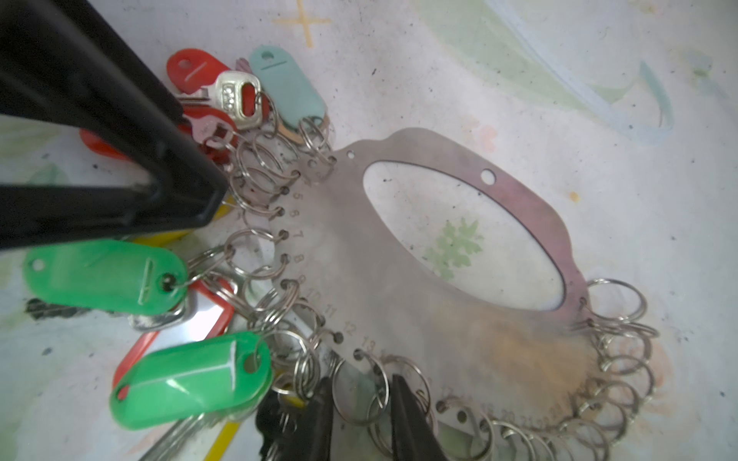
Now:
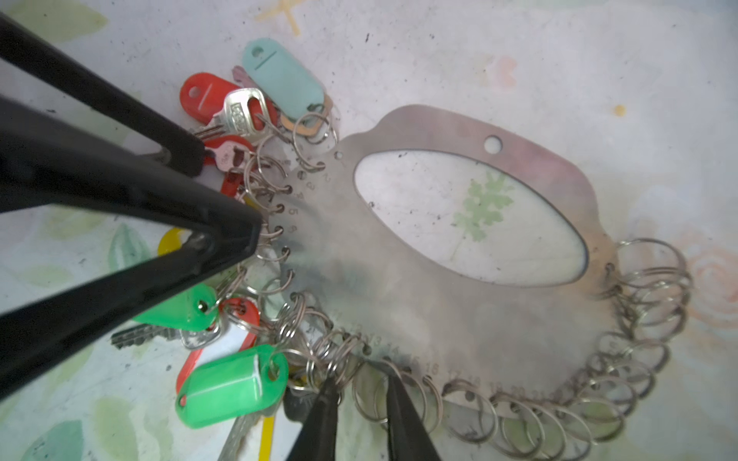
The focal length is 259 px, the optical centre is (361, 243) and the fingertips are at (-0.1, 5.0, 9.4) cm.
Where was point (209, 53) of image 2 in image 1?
[216, 33]
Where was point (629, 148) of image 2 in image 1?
[581, 227]
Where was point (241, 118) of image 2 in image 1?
[231, 100]
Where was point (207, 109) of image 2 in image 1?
[195, 82]
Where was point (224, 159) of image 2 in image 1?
[202, 131]
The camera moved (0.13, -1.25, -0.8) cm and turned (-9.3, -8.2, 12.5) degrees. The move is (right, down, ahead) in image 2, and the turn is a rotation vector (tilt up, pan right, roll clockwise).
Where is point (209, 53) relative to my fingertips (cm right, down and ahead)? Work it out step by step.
Same point in image 1: (216, 33)
Lens distortion: small
With the camera's turn undone = (216, 33) rotated by (9.3, 8.2, -12.5) degrees = (197, 13)
Shift in y = 13 - 53 = -40 px
Pixels from centre = 13 - 243 = -230 px
Depth = (focal length * move down - pixels from centre * move ahead) / shift = (259 * (-1.25) - (-230) * (-0.8)) / (-40) = (-323.75 - 184) / (-40) = -507.75 / (-40) = 12.7 cm
Right of the camera ≈ -7.5 cm
Down from the camera ≈ -8.7 cm
From the fingertips = (right, down, depth) - fingertips = (-7.5, -8.7, 12.7) - (-0.1, 5.0, 9.4) = (-7.4, -13.7, 3.3) cm
Between the fingers? no
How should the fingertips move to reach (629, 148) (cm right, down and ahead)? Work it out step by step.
Same point in image 1: (581, 227)
Lens distortion: small, but non-square pixels can throw off triangulation
Depth ≈ 12.7 cm
Right of the camera ≈ 13.2 cm
Down from the camera ≈ -4.4 cm
From the fingertips = (right, down, depth) - fingertips = (13.2, -4.4, 12.7) - (-0.1, 5.0, 9.4) = (13.3, -9.4, 3.3) cm
Between the fingers? no
